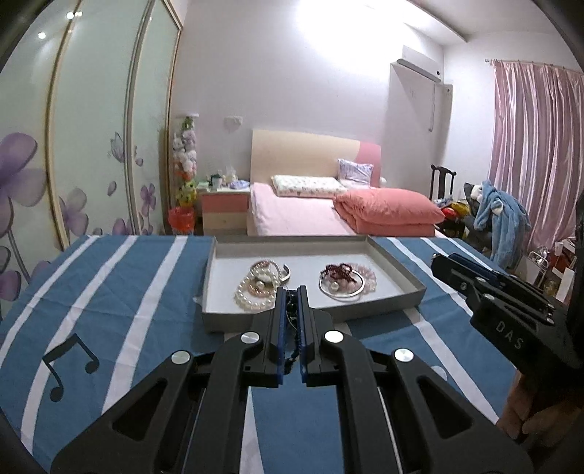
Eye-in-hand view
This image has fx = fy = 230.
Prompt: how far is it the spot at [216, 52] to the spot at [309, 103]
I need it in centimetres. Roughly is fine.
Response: 114 cm

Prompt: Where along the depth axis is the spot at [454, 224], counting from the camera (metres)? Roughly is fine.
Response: 2.00 m

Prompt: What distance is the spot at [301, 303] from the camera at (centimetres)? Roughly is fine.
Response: 11 cm

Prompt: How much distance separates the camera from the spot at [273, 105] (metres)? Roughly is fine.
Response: 1.99 m

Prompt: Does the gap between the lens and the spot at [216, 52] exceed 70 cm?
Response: yes

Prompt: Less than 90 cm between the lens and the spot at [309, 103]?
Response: no

